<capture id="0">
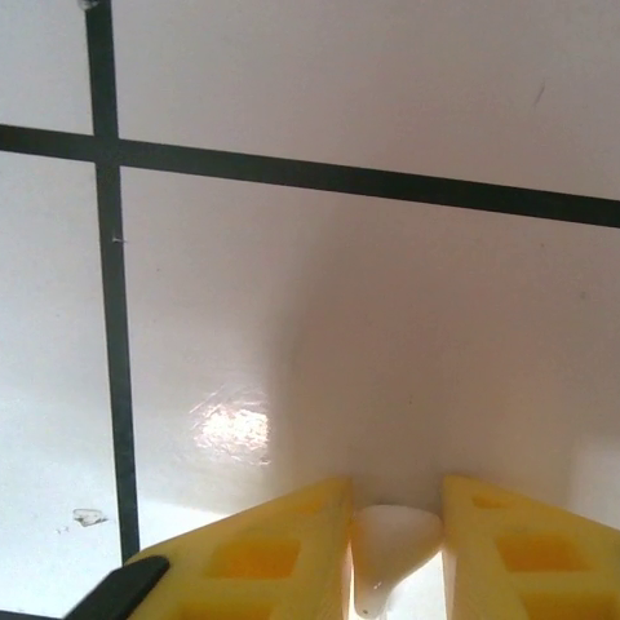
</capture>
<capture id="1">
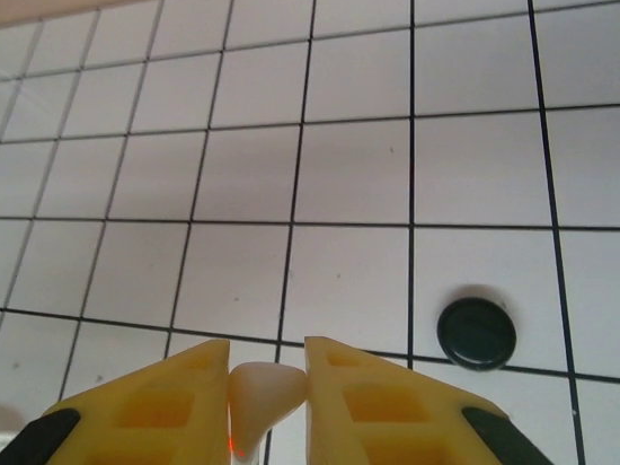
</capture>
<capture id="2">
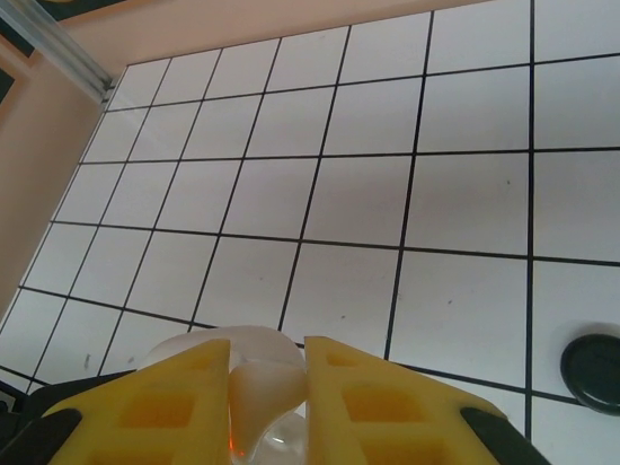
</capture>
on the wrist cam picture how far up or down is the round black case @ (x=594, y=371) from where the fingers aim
Down: 0.154m.
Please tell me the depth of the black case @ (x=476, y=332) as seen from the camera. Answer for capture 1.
0.298m.
